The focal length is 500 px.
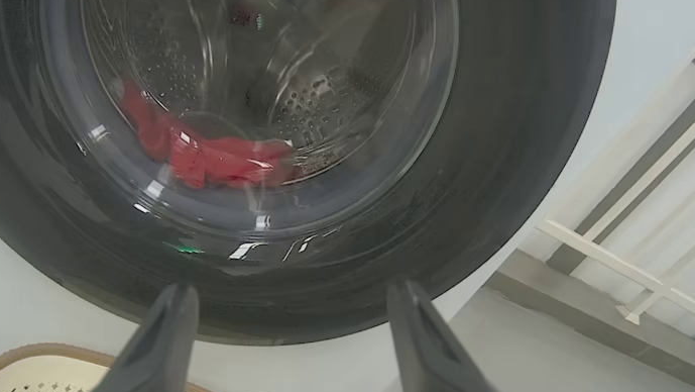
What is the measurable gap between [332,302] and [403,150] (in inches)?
5.63

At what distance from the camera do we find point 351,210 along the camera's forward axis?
1.428ft

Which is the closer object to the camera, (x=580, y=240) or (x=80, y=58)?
(x=80, y=58)

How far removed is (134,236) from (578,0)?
370mm

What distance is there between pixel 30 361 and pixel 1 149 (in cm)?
20.9

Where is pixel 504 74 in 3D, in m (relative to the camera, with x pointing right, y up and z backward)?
(0.109, 0.084, -0.361)

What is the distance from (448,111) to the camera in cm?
37.8

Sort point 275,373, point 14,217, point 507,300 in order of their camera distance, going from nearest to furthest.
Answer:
point 14,217, point 275,373, point 507,300

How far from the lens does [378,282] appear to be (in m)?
0.42

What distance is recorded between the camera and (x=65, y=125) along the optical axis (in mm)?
376

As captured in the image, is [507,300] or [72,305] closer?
[72,305]

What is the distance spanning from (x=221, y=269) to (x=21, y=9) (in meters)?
0.25

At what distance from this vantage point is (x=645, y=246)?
65.35 inches

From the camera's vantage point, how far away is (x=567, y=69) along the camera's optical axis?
35.5 centimetres

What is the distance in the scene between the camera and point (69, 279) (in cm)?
39.1

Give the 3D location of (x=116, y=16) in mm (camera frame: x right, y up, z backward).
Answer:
(-190, 148, -393)

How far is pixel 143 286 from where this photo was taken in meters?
0.41

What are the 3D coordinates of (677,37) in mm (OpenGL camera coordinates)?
(256, 123, -411)

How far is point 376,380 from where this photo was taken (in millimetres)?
551

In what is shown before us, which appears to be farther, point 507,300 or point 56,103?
point 507,300

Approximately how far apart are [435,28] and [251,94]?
6.73 inches

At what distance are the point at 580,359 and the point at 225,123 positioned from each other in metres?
1.39

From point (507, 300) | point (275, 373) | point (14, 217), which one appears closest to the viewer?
point (14, 217)
